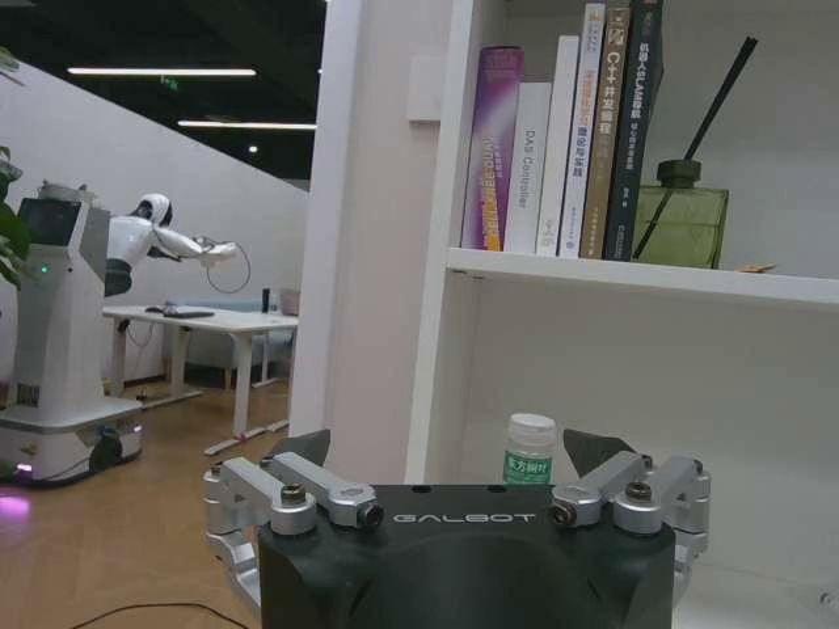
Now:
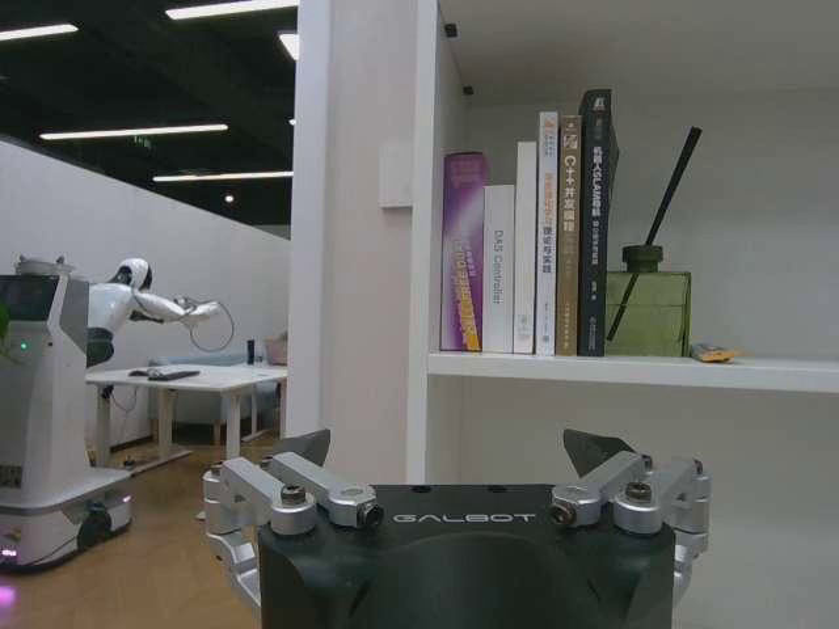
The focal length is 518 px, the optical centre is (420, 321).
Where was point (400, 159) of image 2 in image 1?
[432, 70]
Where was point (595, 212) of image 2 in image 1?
[635, 114]
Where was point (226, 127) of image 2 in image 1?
[254, 73]
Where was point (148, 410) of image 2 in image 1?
[162, 348]
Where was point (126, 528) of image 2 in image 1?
[136, 456]
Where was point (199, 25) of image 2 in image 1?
out of view
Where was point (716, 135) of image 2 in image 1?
[768, 55]
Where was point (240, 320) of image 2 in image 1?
[256, 264]
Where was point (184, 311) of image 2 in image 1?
[202, 249]
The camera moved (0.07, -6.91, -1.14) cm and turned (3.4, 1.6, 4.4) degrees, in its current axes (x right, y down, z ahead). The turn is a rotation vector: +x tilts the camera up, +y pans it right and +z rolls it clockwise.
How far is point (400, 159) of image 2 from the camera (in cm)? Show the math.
Match in image 1: (432, 70)
Lens distortion: small
With the camera's turn undone = (432, 70) rotated by (-3.4, -1.6, -4.4) degrees = (400, 107)
Shift in y = 107 - 159 = -52 px
Pixels from centre = 107 - 321 = -214 px
Depth = (focal length × move down - pixels from centre × move ahead) / shift = (518 × (-6.91) - (-214) × (-1.14)) / (-52) = (-3579.38 - 243.96) / (-52) = -3823.34 / (-52) = 73.5 cm
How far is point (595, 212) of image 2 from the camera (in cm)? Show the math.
Match in image 1: (635, 114)
Lens distortion: small
With the camera's turn undone = (635, 114) rotated by (-3.4, -1.6, -4.4) degrees = (599, 136)
Shift in y = 136 - 212 = -76 px
Pixels from centre = 136 - 321 = -185 px
Depth = (focal length × move down - pixels from centre × move ahead) / shift = (518 × (-6.91) - (-185) × (-1.14)) / (-76) = (-3579.38 - 210.9) / (-76) = -3790.28 / (-76) = 49.9 cm
